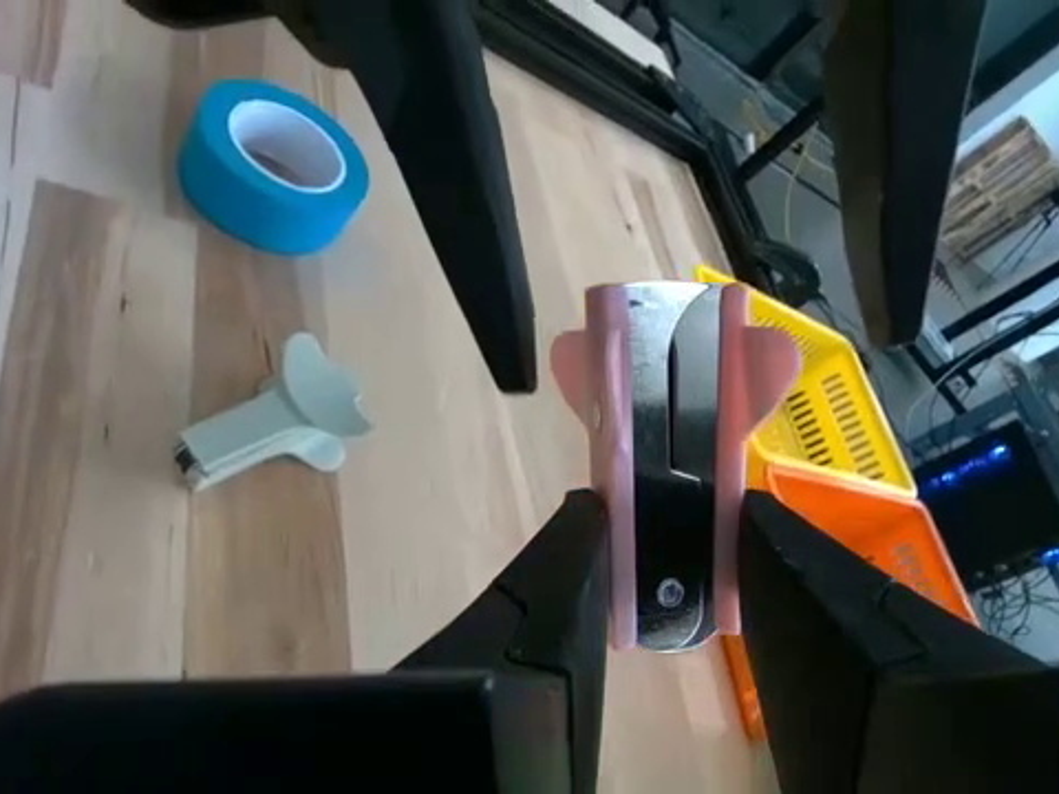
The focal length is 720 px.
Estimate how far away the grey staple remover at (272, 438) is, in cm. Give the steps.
Real size ≈ 4.7 cm
Endpoints: (225, 480), (348, 372)
Size in the image = √((348 − 225)² + (480 − 372)²) = 164 px
Distance = focal length × real size ÷ size in the image = 720 × 4.7 ÷ 164 = 20.6 cm
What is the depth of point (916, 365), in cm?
308.6
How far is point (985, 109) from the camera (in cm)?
369.4
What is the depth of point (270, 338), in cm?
24.1
